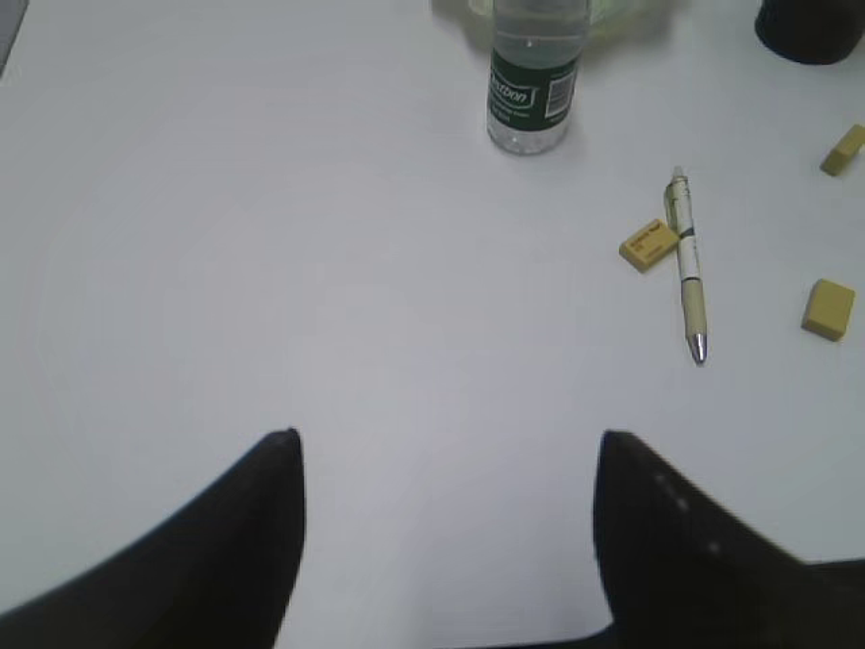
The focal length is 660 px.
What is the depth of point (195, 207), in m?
0.459
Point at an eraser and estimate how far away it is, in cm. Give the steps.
Position in the image: (656, 239)
Edge pixels: (629, 261), (669, 229)
Size in pixels = √((669 − 629)² + (261 − 229)²) = 51 px
Actual size ≈ 3.3 cm
Depth = focal length × actual size / size in pixels = 660 × 3.3 / 51 = 42.7 cm
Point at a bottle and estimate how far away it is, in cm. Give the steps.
Position in the image: (542, 34)
Edge pixels: (491, 73), (574, 78)
Size in pixels = √((574 − 491)² + (78 − 73)²) = 83 px
Actual size ≈ 5.3 cm
Depth = focal length × actual size / size in pixels = 660 × 5.3 / 83 = 42.1 cm
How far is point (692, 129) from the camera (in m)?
0.484
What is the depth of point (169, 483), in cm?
36.1
